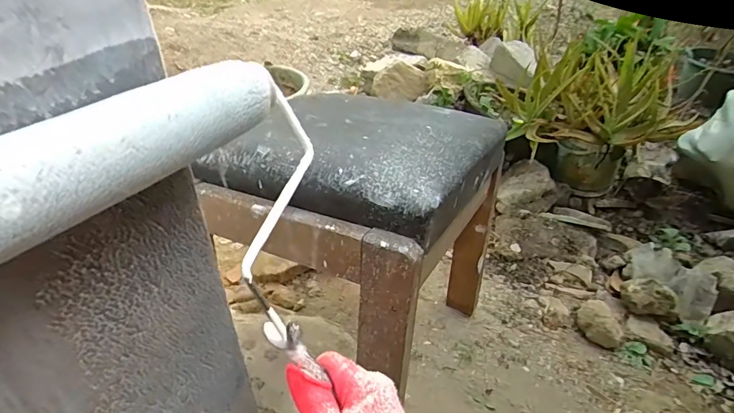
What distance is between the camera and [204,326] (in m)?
0.437

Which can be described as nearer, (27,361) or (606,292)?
(27,361)

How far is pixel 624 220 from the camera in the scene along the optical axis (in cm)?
132.2

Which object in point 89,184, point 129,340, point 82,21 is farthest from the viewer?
point 129,340

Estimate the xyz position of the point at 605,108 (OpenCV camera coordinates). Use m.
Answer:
(0.607, -0.249, 1.149)

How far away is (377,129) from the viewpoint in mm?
593

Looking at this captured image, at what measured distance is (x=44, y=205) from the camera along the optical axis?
0.727 feet

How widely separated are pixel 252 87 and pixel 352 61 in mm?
2282

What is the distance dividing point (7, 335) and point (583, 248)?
1081 mm

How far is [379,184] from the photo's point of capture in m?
0.469

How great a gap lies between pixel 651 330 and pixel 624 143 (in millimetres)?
486

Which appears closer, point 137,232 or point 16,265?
point 16,265

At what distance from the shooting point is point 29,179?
0.710 ft

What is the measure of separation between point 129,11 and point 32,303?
0.200 meters

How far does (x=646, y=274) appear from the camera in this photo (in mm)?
1001

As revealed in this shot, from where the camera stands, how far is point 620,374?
799 millimetres

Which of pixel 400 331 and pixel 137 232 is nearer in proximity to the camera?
pixel 137 232

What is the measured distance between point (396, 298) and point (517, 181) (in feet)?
2.966

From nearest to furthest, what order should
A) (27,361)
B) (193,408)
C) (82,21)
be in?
(82,21) < (27,361) < (193,408)

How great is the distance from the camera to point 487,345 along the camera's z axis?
835mm

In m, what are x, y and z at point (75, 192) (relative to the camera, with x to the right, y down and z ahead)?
(-0.150, -0.007, 0.232)

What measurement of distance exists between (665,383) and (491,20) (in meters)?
1.691

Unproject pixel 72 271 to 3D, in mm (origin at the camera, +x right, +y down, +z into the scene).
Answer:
(-203, 45, 311)
